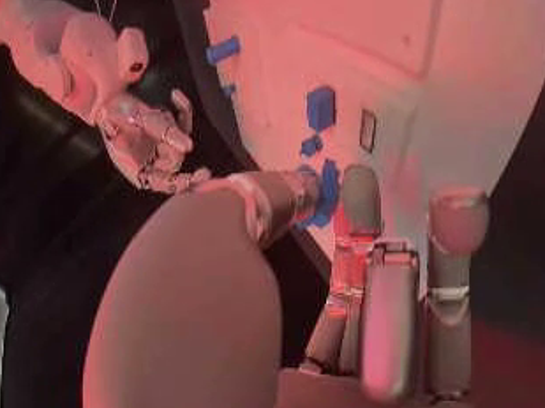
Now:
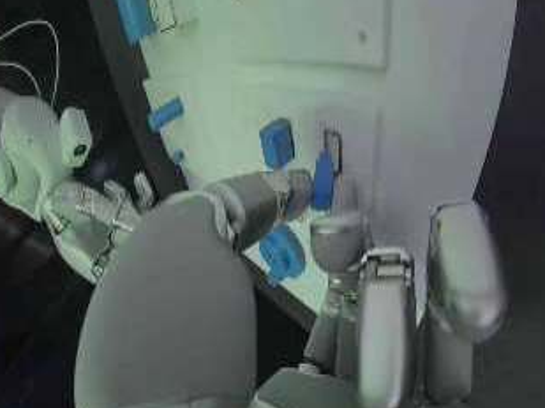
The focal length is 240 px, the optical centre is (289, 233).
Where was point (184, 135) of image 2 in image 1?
[238, 73]
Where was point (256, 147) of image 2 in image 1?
[302, 106]
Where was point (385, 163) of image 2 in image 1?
[411, 155]
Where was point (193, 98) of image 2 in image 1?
[250, 42]
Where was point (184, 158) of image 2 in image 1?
[235, 92]
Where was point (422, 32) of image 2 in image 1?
[461, 52]
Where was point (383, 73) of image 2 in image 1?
[422, 76]
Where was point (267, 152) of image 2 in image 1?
[310, 115]
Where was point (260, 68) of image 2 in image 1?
[315, 35]
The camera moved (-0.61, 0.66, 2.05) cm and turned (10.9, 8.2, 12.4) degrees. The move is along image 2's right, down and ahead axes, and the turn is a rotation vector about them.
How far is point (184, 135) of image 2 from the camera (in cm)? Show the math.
Same point in image 1: (238, 73)
Lens distortion: too large to triangulate
Depth by eye ≈ 26.0 cm
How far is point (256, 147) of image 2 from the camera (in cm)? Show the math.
Same point in image 1: (302, 106)
Lens distortion: too large to triangulate
Depth by eye ≈ 18.2 cm
